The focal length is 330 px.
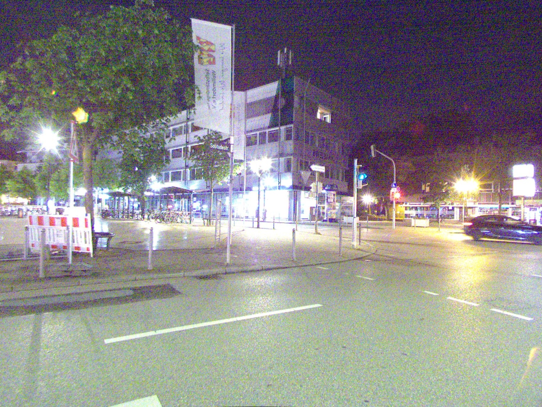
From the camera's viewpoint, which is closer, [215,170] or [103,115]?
[103,115]

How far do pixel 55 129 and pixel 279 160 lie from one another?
104 feet

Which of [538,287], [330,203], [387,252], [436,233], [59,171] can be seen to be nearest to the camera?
[538,287]

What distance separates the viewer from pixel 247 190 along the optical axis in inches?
1749

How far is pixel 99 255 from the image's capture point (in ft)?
27.7

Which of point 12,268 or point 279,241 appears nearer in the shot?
point 12,268

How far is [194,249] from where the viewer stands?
10.3 meters

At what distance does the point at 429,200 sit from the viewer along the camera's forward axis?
53832mm

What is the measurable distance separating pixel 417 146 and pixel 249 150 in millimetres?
33266

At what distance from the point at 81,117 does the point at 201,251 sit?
4767 millimetres

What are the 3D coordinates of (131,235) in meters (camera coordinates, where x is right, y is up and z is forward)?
(-5.94, -1.30, 13.94)

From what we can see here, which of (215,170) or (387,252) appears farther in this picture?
(215,170)

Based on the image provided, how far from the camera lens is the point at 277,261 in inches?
352

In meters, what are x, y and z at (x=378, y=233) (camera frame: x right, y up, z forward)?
(6.62, -1.76, 20.87)

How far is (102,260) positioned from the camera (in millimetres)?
7837

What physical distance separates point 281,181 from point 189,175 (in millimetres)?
18567

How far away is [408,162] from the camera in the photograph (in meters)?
54.9

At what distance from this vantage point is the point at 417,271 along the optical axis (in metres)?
8.03

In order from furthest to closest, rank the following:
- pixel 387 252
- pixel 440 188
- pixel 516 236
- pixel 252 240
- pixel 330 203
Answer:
pixel 440 188 → pixel 330 203 → pixel 516 236 → pixel 252 240 → pixel 387 252

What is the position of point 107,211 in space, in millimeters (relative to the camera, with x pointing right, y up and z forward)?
(-16626, -756, 33192)

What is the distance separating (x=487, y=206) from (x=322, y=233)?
41.1 metres

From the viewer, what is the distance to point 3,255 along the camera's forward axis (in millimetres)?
7901

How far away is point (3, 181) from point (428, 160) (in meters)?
74.9
